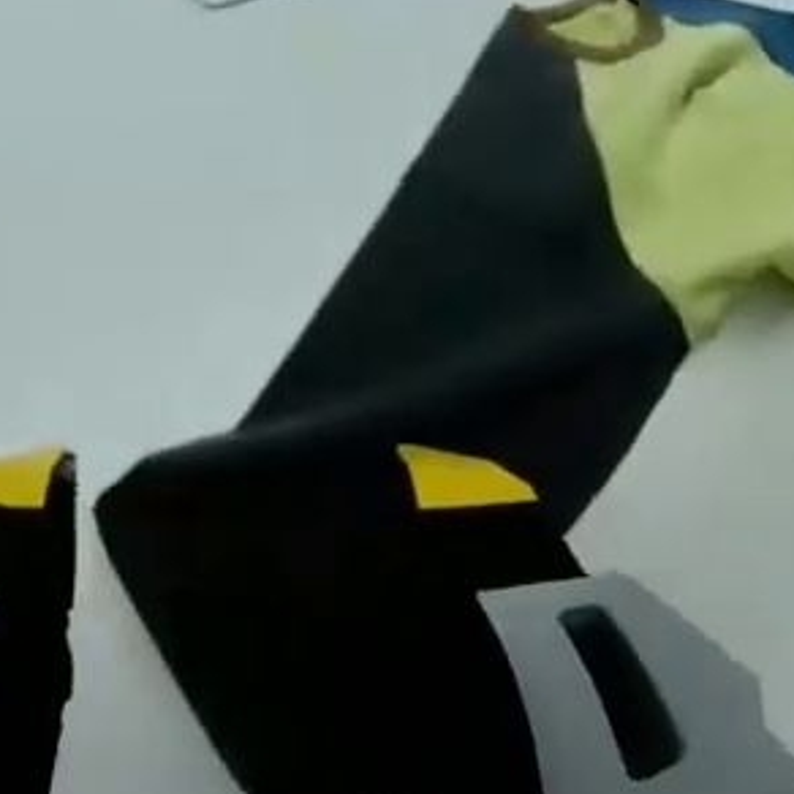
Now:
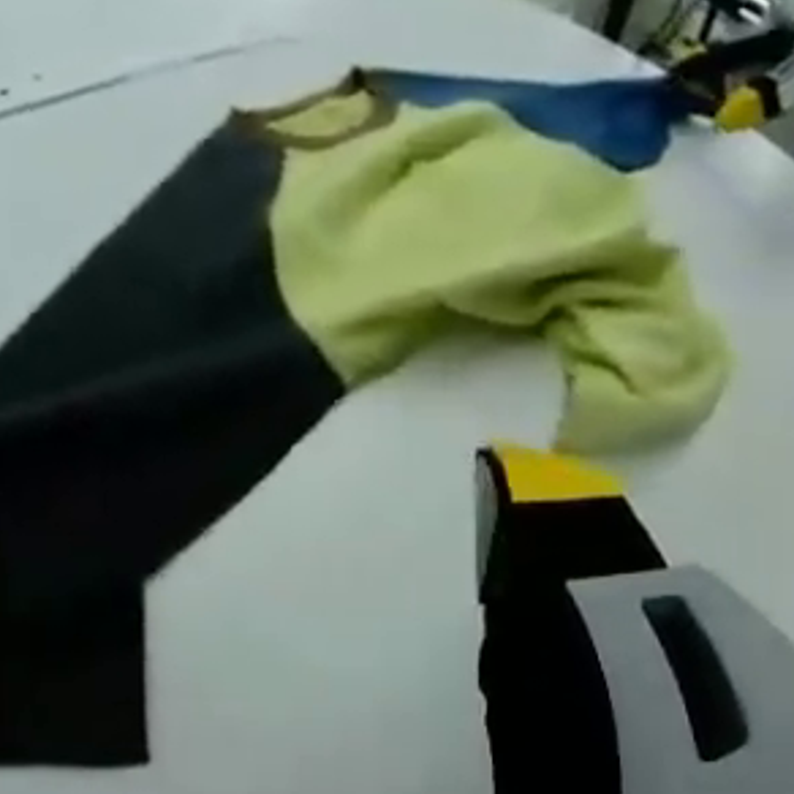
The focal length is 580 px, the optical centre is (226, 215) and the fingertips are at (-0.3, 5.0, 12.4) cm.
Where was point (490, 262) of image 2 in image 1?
out of view
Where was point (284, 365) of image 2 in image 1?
[642, 327]
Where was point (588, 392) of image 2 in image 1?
out of view
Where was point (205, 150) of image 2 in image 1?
[493, 53]
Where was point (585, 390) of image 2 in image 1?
out of view
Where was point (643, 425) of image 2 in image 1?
out of view
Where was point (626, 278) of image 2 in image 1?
out of view
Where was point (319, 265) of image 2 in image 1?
[648, 201]
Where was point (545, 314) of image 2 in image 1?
out of view
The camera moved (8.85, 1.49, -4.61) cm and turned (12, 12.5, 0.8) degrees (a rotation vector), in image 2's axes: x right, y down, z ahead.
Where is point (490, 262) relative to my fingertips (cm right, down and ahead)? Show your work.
Same point in image 1: out of view, so can't triangulate
Depth by eye ~ 23.7 cm
Right of the camera ~ 11.7 cm
Down from the camera ~ 2.1 cm
Offset = (right, down, depth) - fingertips = (11.7, 2.1, 23.7) - (-0.3, 5.0, 12.4) = (12.0, -2.9, 11.3) cm
Between the fingers? no
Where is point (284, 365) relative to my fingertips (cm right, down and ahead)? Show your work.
Same point in image 1: (642, 327)
Lens distortion: too large to triangulate
Depth by eye ~ 23.0 cm
Right of the camera ~ 2.3 cm
Down from the camera ~ 6.1 cm
Offset = (right, down, depth) - fingertips = (2.3, 6.1, 23.0) - (-0.3, 5.0, 12.4) = (2.6, 1.1, 10.6) cm
Between the fingers? no
